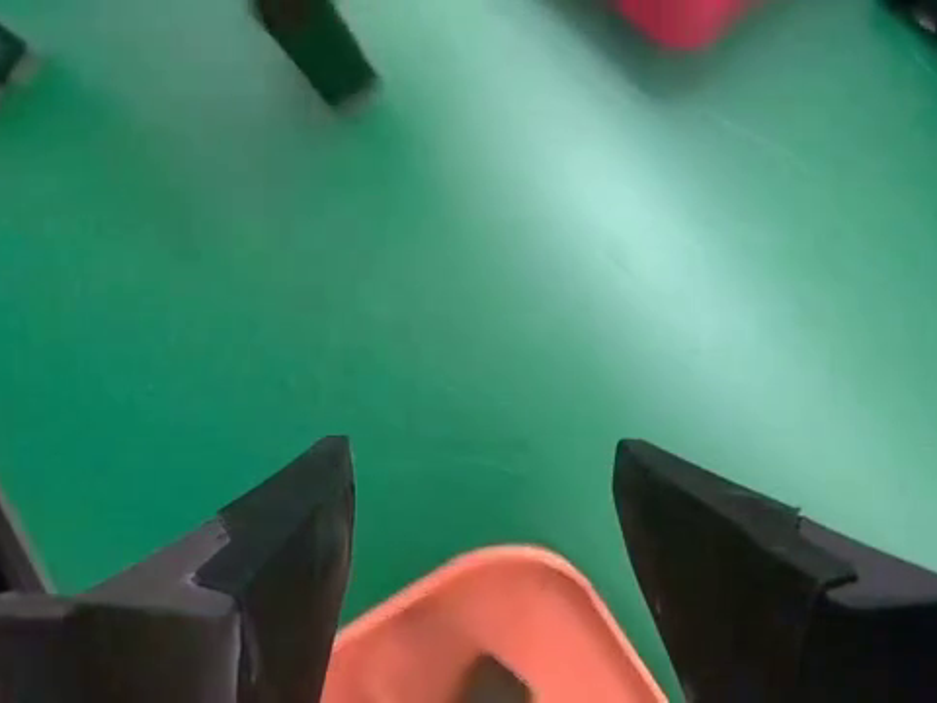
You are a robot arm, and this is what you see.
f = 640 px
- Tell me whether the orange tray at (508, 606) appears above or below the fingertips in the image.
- In the image, the orange tray at (508, 606) is below the fingertips.
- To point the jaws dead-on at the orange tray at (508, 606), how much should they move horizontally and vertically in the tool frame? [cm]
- Move 2.7 cm right and 15.9 cm down.
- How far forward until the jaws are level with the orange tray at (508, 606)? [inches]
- That'd be 5.5 in.
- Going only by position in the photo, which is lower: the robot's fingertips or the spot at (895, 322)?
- The robot's fingertips are lower in the photo.
